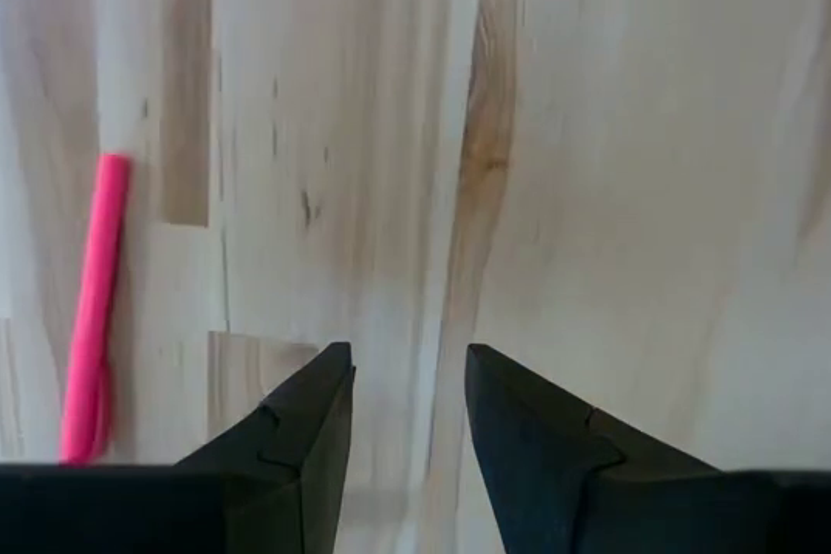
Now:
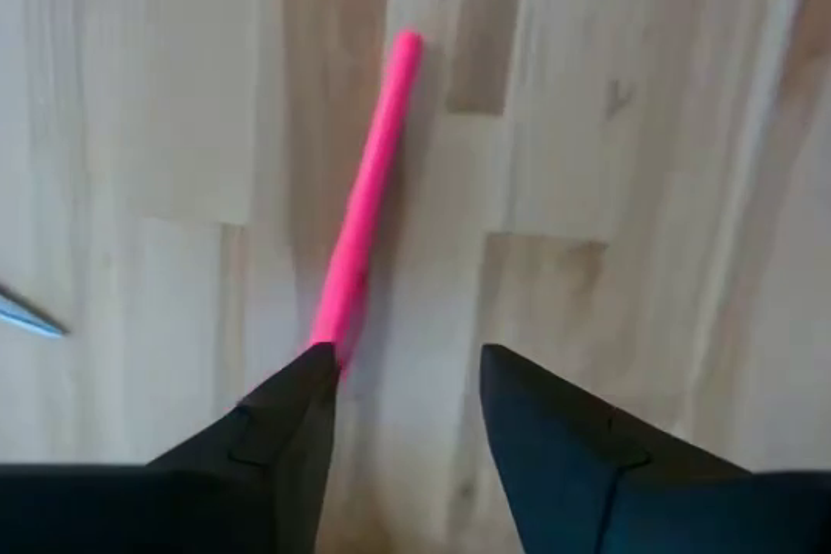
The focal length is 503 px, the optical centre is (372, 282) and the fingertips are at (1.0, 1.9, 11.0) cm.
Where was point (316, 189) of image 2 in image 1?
[61, 288]
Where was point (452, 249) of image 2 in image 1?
[180, 344]
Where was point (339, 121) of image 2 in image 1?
[71, 229]
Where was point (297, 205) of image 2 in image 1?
[48, 301]
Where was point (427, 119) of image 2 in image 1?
[143, 229]
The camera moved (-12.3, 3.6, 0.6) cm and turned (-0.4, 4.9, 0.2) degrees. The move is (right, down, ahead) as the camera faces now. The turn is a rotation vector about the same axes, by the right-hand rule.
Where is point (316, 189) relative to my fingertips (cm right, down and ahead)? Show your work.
Match in image 1: (61, 288)
Lens distortion: small
Without the rotation = (61, 288) rotated by (0.4, -4.9, -0.2) degrees = (-2, 286)
Parallax in x = -2 − 316 = -318 px
Pixels from centre = -2 − 372 = -374 px
Depth = (focal length × move right − pixels from centre × move ahead) / parallax = (503 × (-12.3) − (-374) × 0.6) / (-318) = (-6186.9 − (-224.4)) / (-318) = -5962.5 / (-318) = 18.8 cm
Right of the camera = (x − centre x) × depth / focal length = (316 − 372) × 18.8 / 503 = -2.1 cm
Down from the camera = (y − centre y) × depth / focal length = (189 − 282) × 18.8 / 503 = -3.5 cm
Offset = (right, down, depth) − fingertips = (-2.1, -3.5, 18.8) − (1.0, 1.9, 11.0) = (-3.1, -5.4, 7.8) cm
Would closing now pinch that exact spot? no
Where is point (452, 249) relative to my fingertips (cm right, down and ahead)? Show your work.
Match in image 1: (180, 344)
Lens distortion: small
Without the rotation = (180, 344) rotated by (0.4, -4.9, -0.2) degrees = (129, 343)
Parallax in x = 129 − 452 = -323 px
Pixels from centre = 129 − 372 = -243 px
Depth = (focal length × move right − pixels from centre × move ahead) / parallax = (503 × (-12.3) − (-243) × 0.6) / (-323) = (-6186.9 − (-145.8)) / (-323) = -6041.1 / (-323) = 18.7 cm
Right of the camera = (x − centre x) × depth / focal length = (452 − 372) × 18.7 / 503 = 3.0 cm
Down from the camera = (y − centre y) × depth / focal length = (249 − 282) × 18.7 / 503 = -1.2 cm
Offset = (right, down, depth) − fingertips = (3.0, -1.2, 18.7) − (1.0, 1.9, 11.0) = (2.0, -3.1, 7.7) cm
Would closing now pinch that exact spot? no
